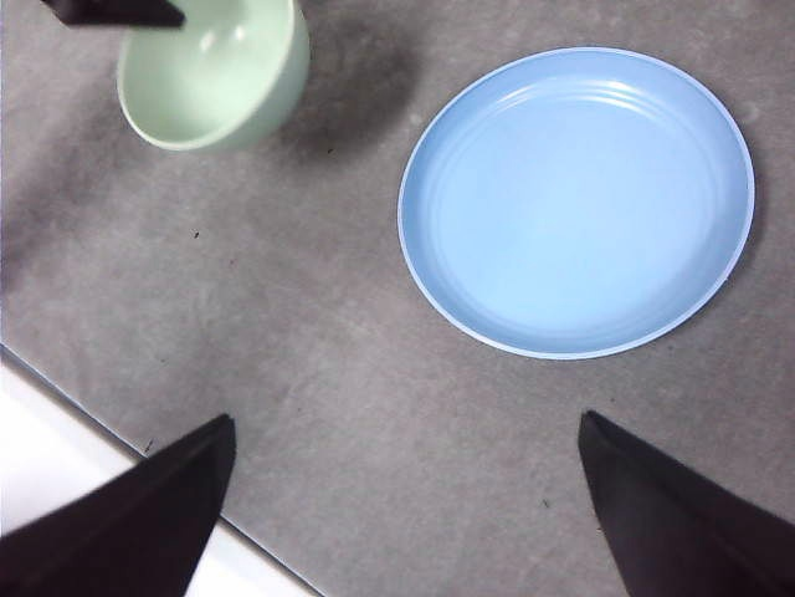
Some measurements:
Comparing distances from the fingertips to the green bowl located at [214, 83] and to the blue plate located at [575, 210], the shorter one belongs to the blue plate.
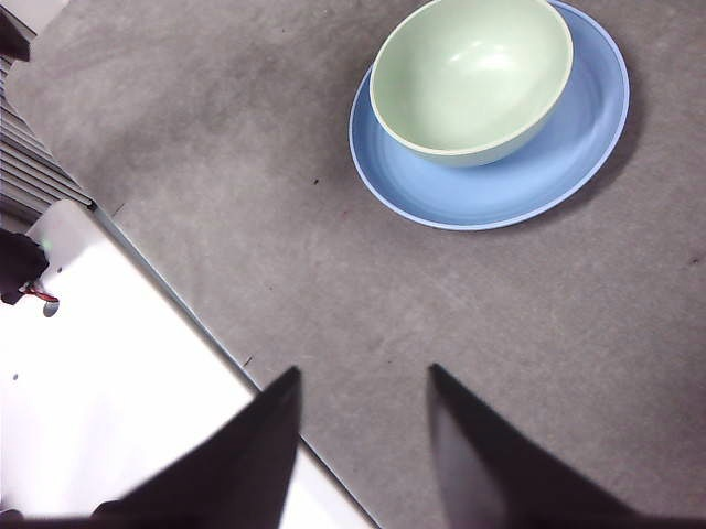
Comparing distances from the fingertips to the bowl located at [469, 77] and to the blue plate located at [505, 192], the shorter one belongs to the blue plate.
